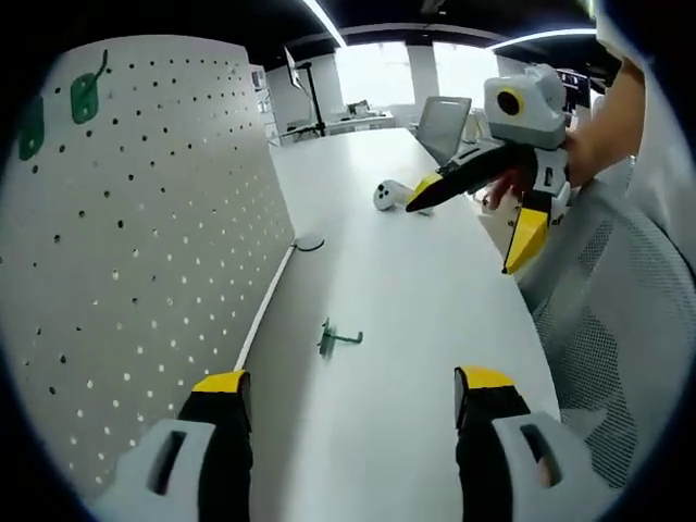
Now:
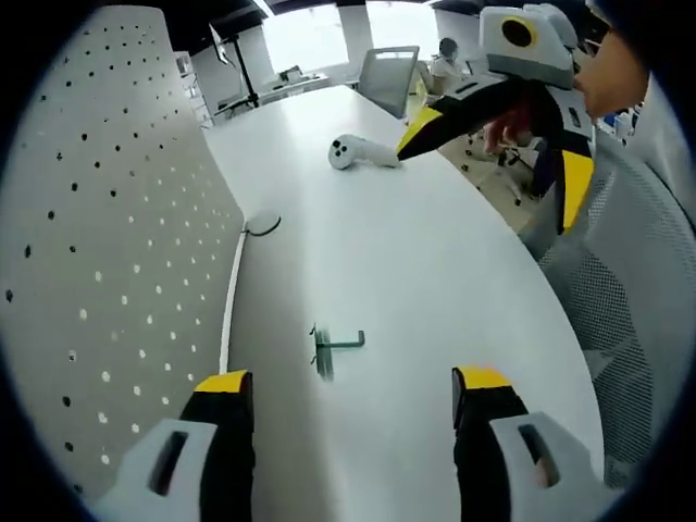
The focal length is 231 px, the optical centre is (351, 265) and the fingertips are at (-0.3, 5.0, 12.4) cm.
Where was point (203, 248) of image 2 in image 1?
[248, 246]
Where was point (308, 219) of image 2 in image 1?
[346, 244]
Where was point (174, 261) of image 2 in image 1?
[220, 252]
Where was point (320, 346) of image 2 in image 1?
[327, 335]
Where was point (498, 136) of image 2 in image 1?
[502, 194]
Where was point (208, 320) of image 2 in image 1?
[241, 313]
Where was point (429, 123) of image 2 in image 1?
[431, 185]
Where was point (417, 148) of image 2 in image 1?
[420, 205]
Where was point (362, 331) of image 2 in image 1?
[362, 332]
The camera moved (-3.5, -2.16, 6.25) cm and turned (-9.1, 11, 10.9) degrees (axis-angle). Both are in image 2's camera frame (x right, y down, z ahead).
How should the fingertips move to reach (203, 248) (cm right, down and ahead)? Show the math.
Match in image 1: (248, 246)
Lens distortion: too large to triangulate
Depth by eye ≈ 20.3 cm
Right of the camera ≈ -15.2 cm
Down from the camera ≈ -1.8 cm
From the fingertips = (right, down, depth) - fingertips = (-15.2, -1.8, 20.3) - (-0.3, 5.0, 12.4) = (-14.9, -6.8, 7.9) cm
Between the fingers? no
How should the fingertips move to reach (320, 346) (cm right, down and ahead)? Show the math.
Match in image 1: (327, 335)
Lens distortion: small
Corrected for the turn = (327, 335) rotated by (9.1, -11, -10.9) degrees = (293, 306)
Parallax in y = 306 - 346 = -40 px
Pixels from centre = 306 - 265 = 41 px
Depth = (focal length × move down - pixels from centre × move ahead) / parallax = (231 × (-2.16) - 41 × 6.25) / (-40) = (-498.96 - 256.25) / (-40) = -755.21 / (-40) = 18.9 cm
Right of the camera ≈ -2.6 cm
Down from the camera ≈ 7.0 cm
From the fingertips = (right, down, depth) - fingertips = (-2.6, 7.0, 18.9) - (-0.3, 5.0, 12.4) = (-2.3, 2.0, 6.5) cm
Between the fingers? no
